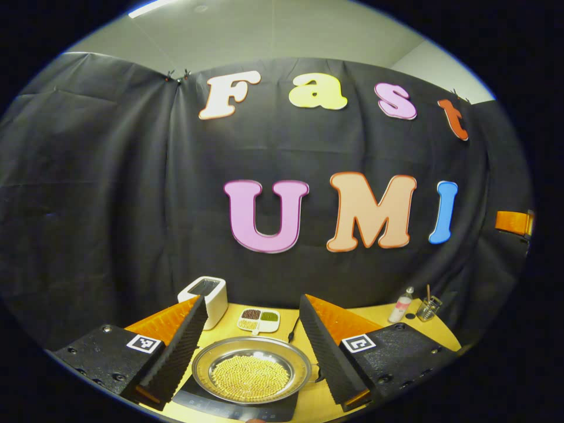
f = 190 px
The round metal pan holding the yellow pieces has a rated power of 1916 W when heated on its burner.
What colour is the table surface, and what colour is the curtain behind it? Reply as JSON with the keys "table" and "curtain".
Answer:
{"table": "yellow", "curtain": "black"}
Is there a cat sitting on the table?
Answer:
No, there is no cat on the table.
I'm wondering how far the spot near (210, 297) is from the divided dish near (258, 320). (Unit: mm) Tell me briefly.
Answer:
Around 222 millimeters, point to point.
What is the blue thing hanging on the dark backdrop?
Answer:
It is a blue letter I.
Compare the depth of the divided dish near (258, 320) and the surface at (223, 331). Which is farther? Tell me briefly.
Answer:
I'd go with the divided dish near (258, 320).
the depth at the surface at (264, 237)? (Unit: mm) Tell me briefly.
Answer:
Maybe 653 millimeters.
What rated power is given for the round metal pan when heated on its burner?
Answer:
The rated power given for the pan is 1916 W.
